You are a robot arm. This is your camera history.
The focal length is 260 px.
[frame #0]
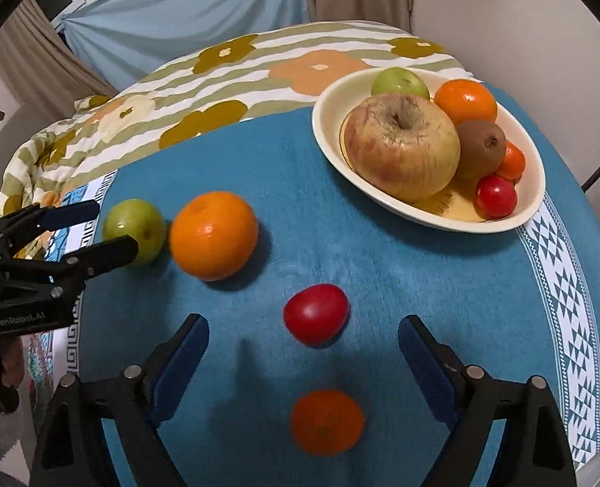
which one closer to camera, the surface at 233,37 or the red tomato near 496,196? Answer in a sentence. The red tomato near 496,196 is in front.
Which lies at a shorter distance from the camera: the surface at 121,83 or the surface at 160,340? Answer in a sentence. The closer one is the surface at 160,340.
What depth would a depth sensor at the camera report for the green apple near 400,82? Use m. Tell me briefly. Around 0.166 m.
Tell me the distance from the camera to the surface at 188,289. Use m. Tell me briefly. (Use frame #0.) Close to 0.169 m.
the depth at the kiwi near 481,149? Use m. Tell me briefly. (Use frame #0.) About 0.119 m from the camera.
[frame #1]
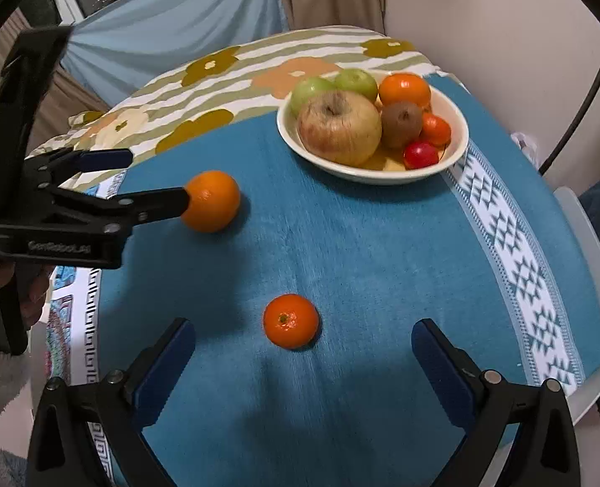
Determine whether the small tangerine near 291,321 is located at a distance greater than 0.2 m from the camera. no
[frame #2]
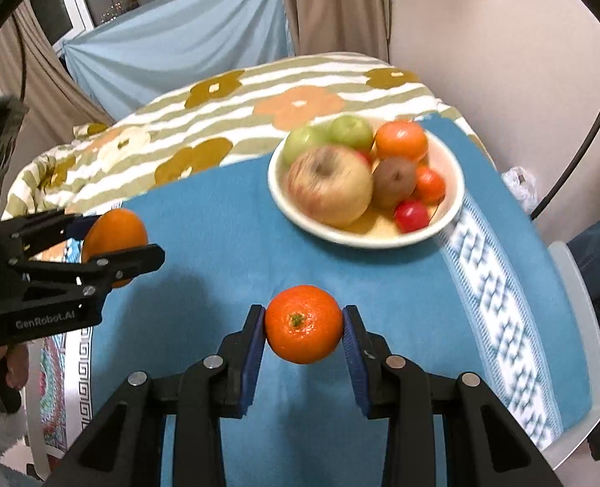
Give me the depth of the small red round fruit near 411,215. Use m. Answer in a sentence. I'd say 0.204 m.
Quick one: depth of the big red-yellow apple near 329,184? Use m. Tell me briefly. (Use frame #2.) Roughly 0.190 m.
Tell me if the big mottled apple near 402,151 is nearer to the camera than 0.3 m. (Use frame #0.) yes
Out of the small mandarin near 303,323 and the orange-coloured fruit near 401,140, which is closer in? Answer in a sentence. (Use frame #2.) The small mandarin is the nearer one.
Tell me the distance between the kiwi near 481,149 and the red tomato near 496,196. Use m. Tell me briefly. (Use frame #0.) Somewhere around 0.035 m.
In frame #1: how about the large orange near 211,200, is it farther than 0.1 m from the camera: yes
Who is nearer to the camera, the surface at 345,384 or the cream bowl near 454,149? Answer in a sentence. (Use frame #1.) It looks like the surface at 345,384 is nearer.
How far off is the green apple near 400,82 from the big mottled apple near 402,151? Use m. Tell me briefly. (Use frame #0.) About 0.099 m apart.
